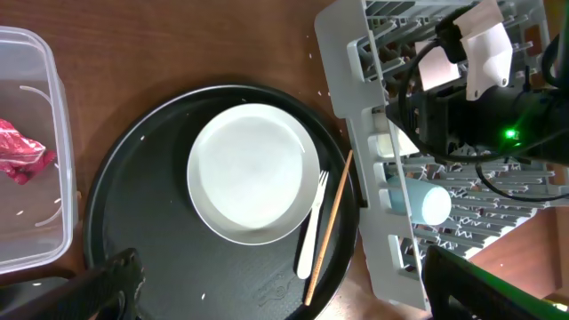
Say the depth of pixel <383, 51>. (in m) Just the number.

0.45

What's the distance from my viewpoint to pixel <311, 225>, in m? Just the number.

0.43

Which one is deeper in the image, pixel <71, 287> or pixel <140, 258>?

pixel <140, 258>

Checking: how far is pixel <467, 96> from my camera right now, in m? Just the number.

0.25

